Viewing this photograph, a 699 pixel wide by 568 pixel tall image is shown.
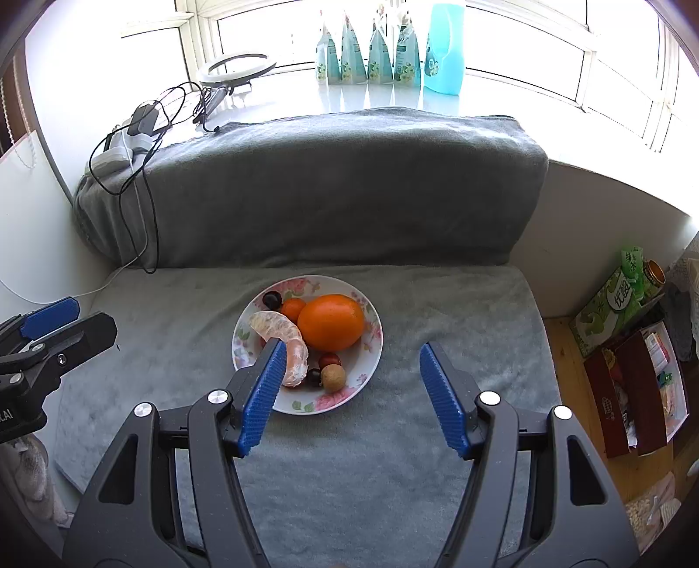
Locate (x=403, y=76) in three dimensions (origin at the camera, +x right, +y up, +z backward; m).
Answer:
(0.125, 0.469, -0.497)

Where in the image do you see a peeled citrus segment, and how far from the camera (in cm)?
(280, 327), 28.3 cm

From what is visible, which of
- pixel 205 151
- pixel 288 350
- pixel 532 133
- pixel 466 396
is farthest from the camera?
pixel 532 133

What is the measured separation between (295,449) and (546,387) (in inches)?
12.25

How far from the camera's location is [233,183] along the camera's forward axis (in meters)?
0.314

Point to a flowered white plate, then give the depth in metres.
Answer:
(371, 350), 0.291 metres

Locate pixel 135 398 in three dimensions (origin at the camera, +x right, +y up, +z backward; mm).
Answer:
(-314, -178, -268)

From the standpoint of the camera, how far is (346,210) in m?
0.348

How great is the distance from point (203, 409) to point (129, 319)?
0.449m

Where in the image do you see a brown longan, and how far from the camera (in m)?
[332, 378], 0.257 m

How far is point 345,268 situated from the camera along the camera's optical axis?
399 mm

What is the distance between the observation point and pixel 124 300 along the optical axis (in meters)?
0.378

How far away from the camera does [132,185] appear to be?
29.8 cm

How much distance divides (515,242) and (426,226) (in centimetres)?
15.0

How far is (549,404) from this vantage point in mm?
237

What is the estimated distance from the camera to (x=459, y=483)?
0.664 feet

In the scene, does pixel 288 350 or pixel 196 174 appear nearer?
pixel 288 350

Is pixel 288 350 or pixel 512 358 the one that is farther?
pixel 512 358

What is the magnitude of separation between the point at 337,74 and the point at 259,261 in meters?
0.479

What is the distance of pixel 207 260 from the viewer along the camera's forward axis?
43.2 centimetres
